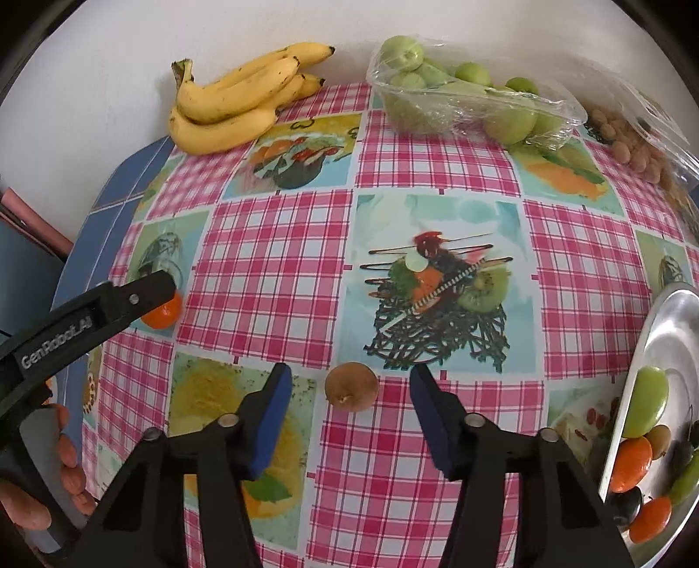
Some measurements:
The distance from the camera to the surface at x=425, y=315 comes out to 15 centimetres.
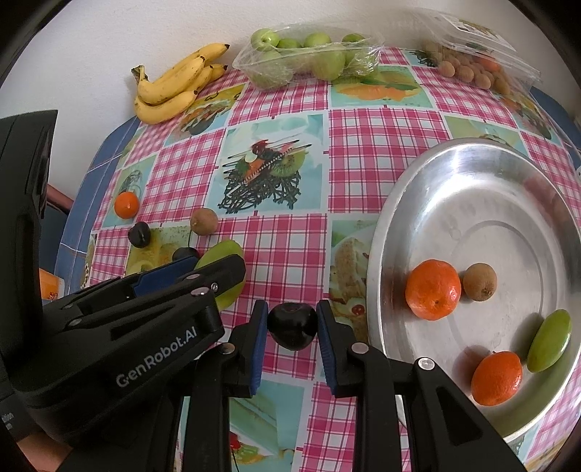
The distance from the camera to the surface at x=462, y=274 comes out to 13 centimetres.
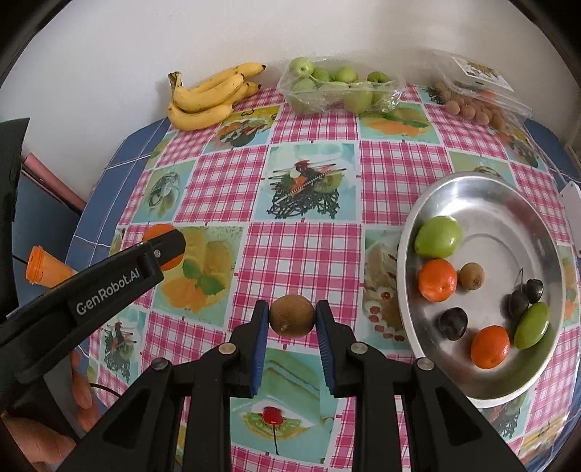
The distance from the camera to the surface at x=154, y=83 comes out to 37 centimetres.
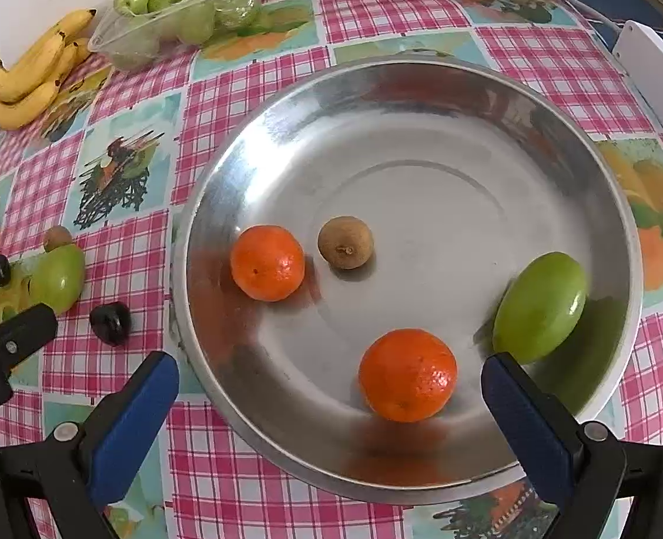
The distance from the camera to the surface at x=248, y=264 comes out to 17 centimetres.
